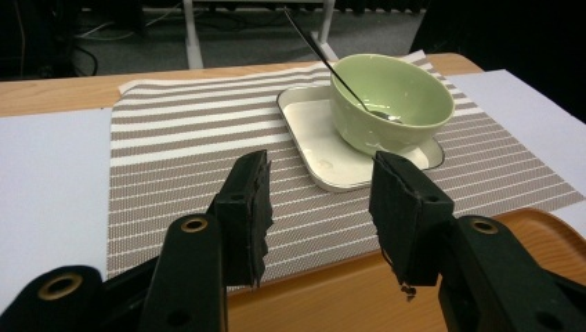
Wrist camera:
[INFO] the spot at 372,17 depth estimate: 2.146 meters
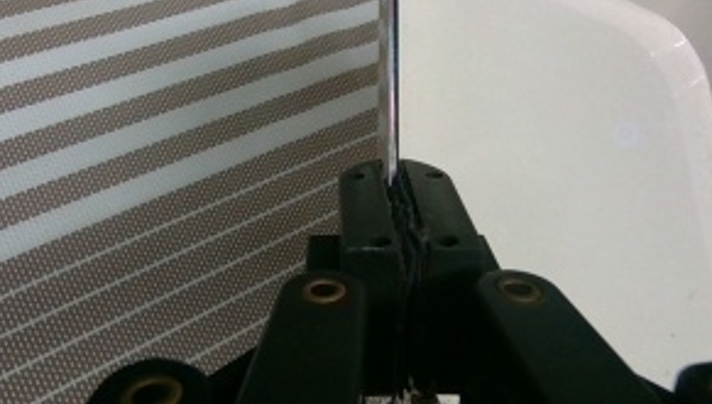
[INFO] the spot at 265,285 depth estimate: 0.206 meters
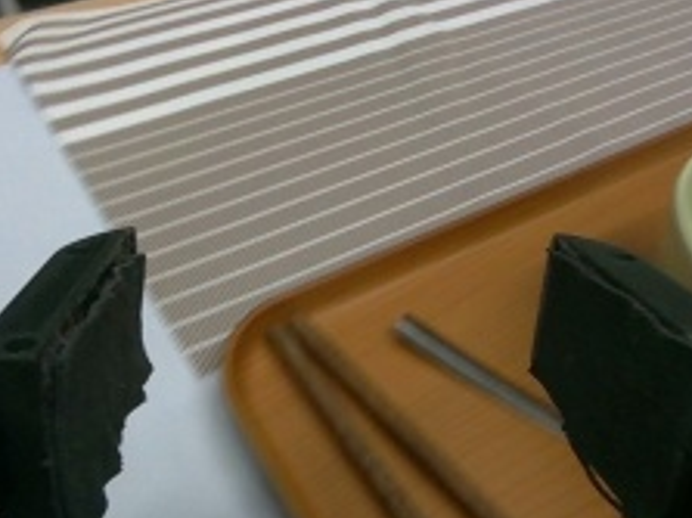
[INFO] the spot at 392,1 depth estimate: 0.427 meters
